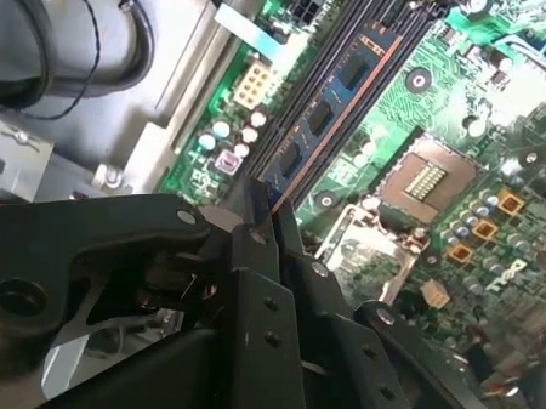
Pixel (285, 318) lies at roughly four inches from the camera.
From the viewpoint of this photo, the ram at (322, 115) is nine inches away.
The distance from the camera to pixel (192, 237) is four inches.
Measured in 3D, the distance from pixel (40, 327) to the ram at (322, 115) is seven inches.
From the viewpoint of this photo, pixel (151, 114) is ten inches away.
